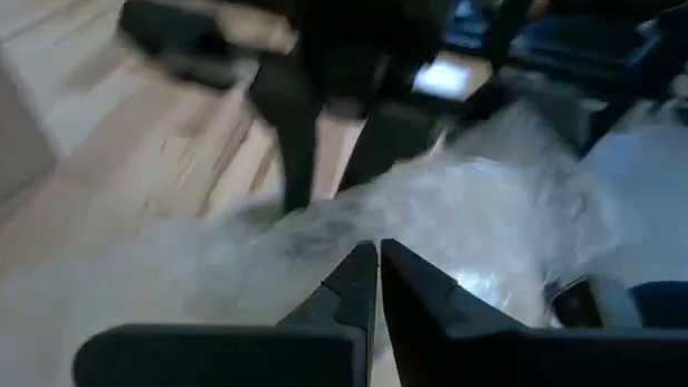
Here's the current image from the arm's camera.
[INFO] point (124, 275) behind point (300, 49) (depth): 3.8 in.
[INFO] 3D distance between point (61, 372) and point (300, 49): 8.8 in.
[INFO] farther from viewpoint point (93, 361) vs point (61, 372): Point (61, 372).
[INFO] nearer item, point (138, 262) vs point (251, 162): Point (138, 262).
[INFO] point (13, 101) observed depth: 9.7 in.
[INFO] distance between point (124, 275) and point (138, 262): 0.5 in.
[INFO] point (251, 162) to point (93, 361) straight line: 12.4 in.
